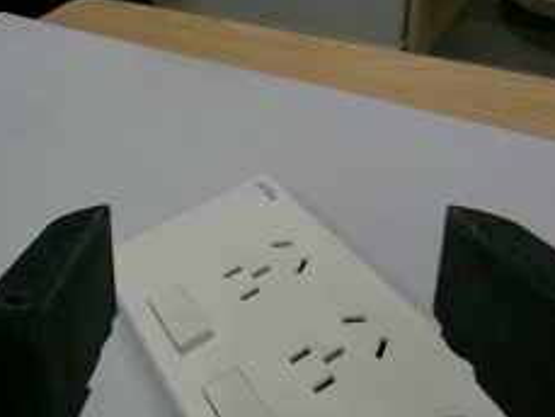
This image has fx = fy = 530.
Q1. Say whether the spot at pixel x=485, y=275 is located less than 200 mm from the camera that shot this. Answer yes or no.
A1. yes

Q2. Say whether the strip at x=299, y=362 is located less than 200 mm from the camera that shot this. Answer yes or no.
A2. yes

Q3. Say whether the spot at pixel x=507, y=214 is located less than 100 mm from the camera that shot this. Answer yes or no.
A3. no

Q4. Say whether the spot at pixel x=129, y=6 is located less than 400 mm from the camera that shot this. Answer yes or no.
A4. no

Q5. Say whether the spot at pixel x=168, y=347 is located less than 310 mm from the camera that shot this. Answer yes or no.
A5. yes

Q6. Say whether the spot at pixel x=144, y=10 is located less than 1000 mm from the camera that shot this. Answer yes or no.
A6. yes

